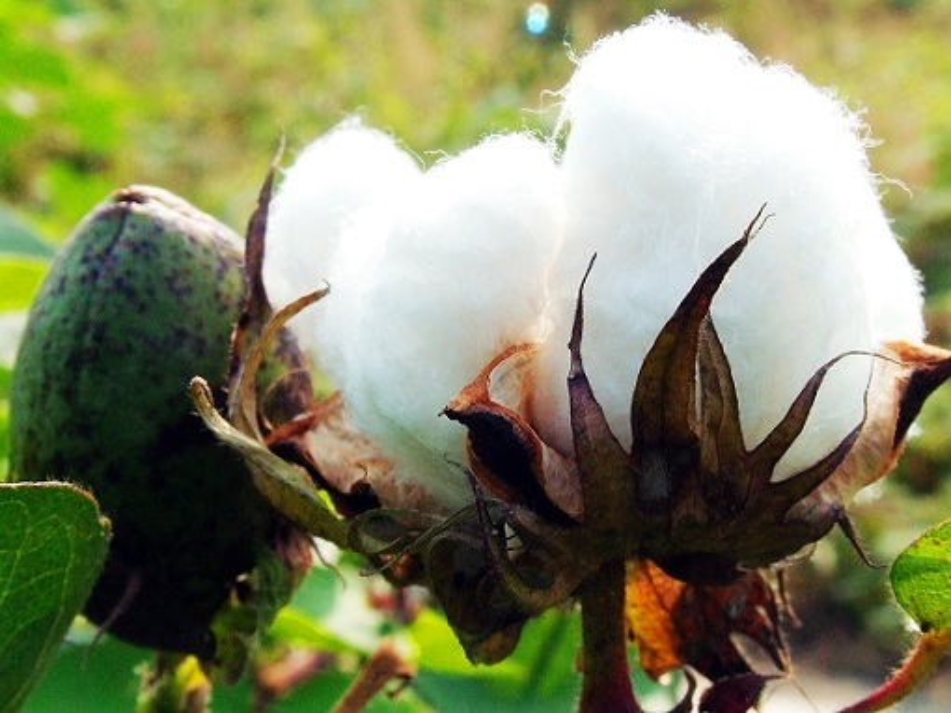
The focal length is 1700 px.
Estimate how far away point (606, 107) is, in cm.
16.5
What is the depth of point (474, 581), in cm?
17.7
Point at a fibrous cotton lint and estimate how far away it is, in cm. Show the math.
Location: (642, 228)
Endpoints: (278, 295), (882, 217)
Apparent size = √((882 - 278)² + (295 - 217)²) = 609 px
Actual size ≈ 6.0 cm
Depth = focal length × actual size / apparent size = 1700 × 6.0 / 609 = 16.7 cm
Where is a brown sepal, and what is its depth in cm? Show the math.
Location: (515, 441)
Endpoints: (482, 372), (556, 523)
Apparent size = √((556 - 482)² + (523 - 372)²) = 168 px
Actual size ≈ 1.6 cm
Depth = focal length × actual size / apparent size = 1700 × 1.6 / 168 = 16.2 cm
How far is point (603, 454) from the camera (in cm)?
16.1
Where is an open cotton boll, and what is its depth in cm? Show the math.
Location: (696, 200)
Endpoints: (614, 36), (838, 439)
Apparent size = √((838 - 614)² + (439 - 36)²) = 461 px
Actual size ≈ 4.5 cm
Depth = focal length × actual size / apparent size = 1700 × 4.5 / 461 = 16.6 cm
